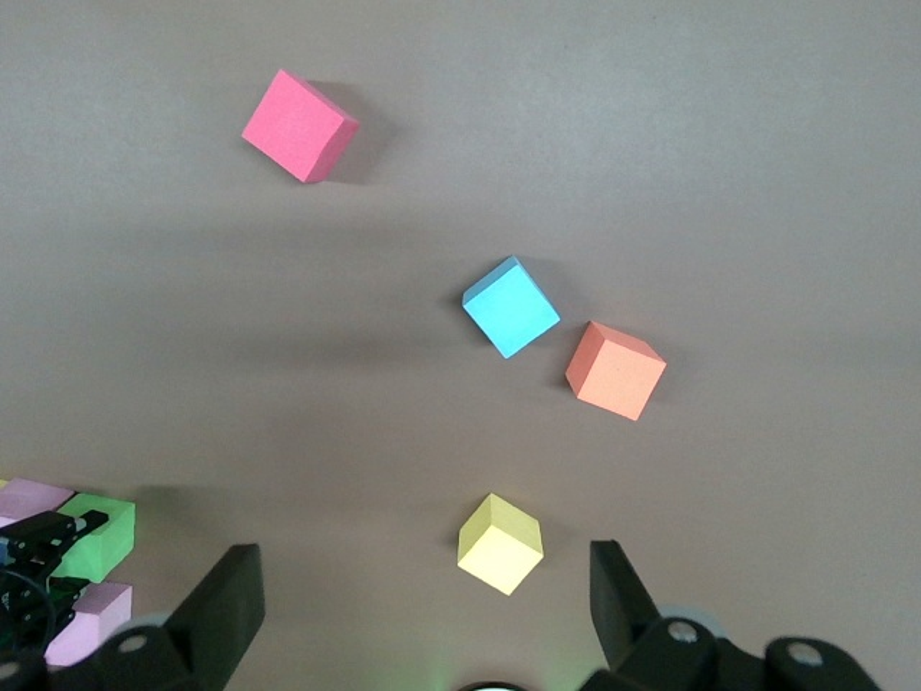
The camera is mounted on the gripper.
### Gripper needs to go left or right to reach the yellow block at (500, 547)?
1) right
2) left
1

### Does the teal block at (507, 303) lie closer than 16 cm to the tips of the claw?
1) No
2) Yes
1

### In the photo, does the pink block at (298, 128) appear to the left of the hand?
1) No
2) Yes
2

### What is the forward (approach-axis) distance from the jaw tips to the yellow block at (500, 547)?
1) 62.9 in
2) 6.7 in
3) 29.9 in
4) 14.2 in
4

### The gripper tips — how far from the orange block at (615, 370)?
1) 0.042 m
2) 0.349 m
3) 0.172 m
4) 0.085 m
2

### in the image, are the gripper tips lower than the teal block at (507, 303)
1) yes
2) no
1

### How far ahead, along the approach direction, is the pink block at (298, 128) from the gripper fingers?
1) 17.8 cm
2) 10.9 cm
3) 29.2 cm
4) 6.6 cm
3

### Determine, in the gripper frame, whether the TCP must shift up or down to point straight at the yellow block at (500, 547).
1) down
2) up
1

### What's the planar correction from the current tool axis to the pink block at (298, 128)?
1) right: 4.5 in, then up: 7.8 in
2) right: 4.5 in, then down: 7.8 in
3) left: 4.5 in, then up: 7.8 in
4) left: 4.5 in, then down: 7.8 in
3

